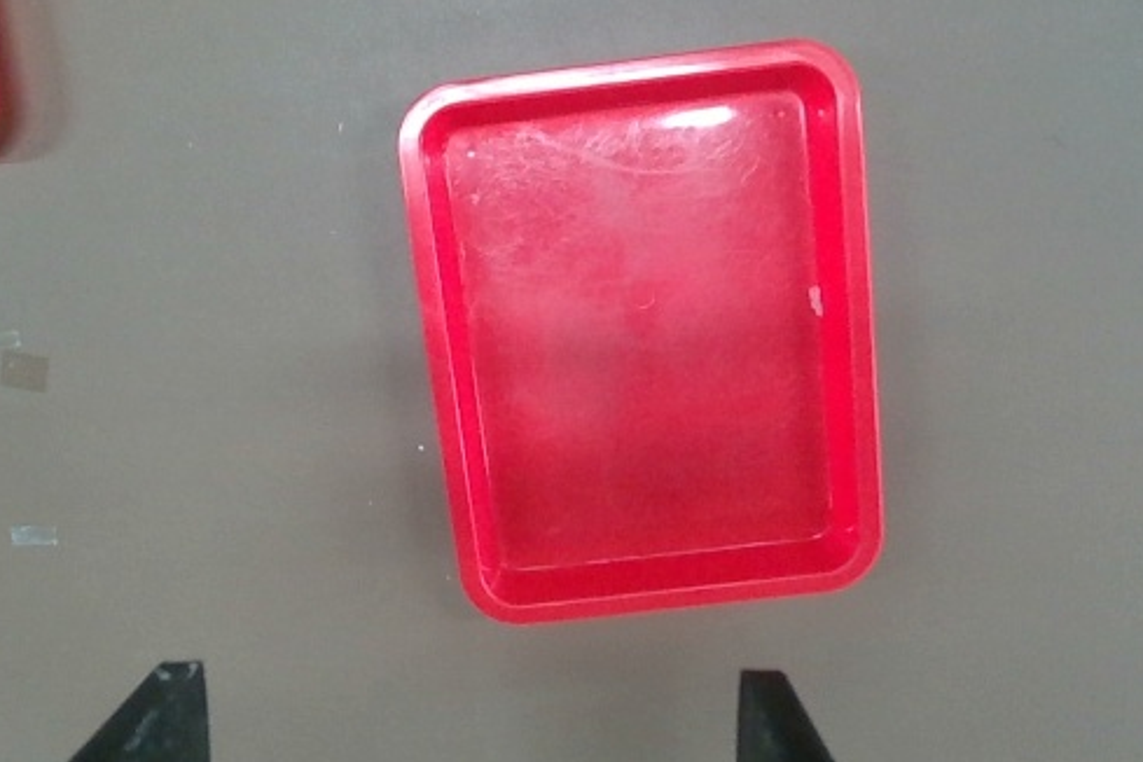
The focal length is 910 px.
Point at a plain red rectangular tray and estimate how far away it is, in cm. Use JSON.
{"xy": [643, 330], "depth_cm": 56.3}
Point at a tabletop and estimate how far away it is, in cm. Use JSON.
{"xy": [1071, 73], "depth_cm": 53.0}
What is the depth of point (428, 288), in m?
0.531
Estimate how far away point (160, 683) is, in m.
0.139
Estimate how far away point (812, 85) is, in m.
0.512
